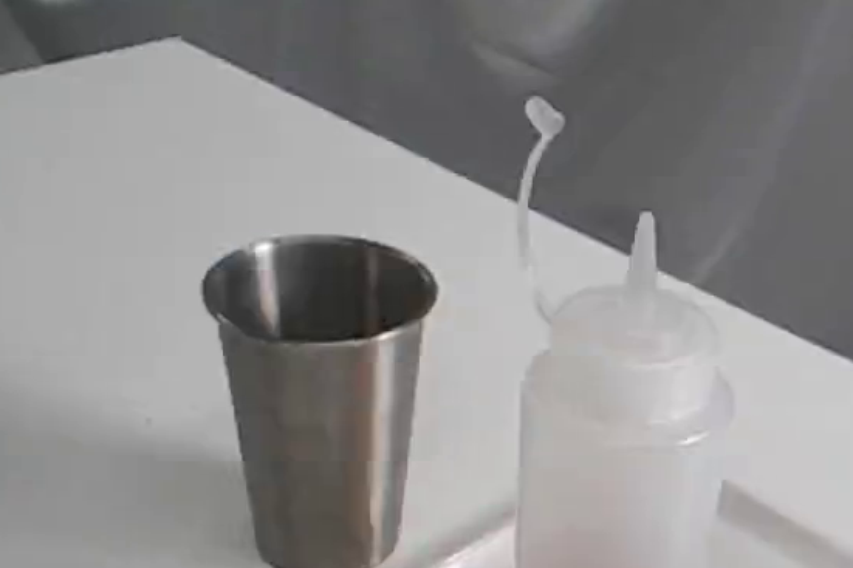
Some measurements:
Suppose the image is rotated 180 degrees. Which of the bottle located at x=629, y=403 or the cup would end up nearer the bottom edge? The cup.
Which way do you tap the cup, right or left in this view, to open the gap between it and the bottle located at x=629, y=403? Left.
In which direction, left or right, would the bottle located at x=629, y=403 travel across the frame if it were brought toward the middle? Left.
